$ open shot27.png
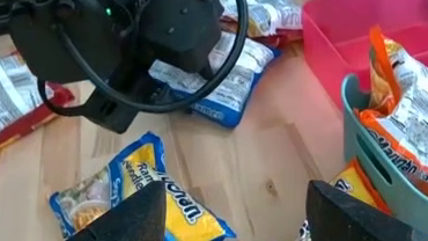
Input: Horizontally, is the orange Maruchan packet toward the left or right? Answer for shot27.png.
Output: right
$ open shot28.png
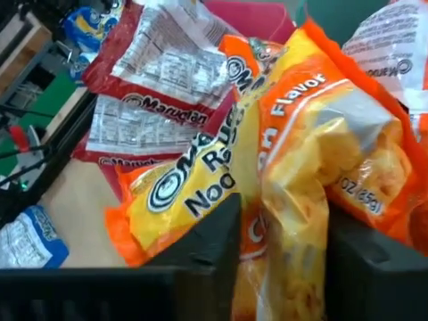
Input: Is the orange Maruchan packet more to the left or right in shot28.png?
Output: right
